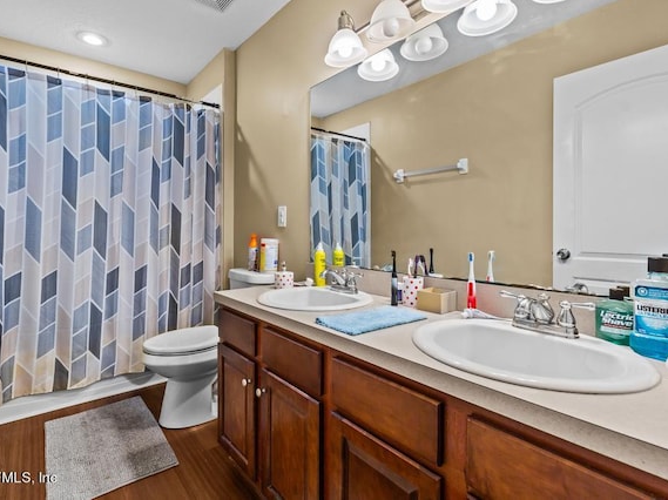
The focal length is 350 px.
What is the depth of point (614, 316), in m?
0.87
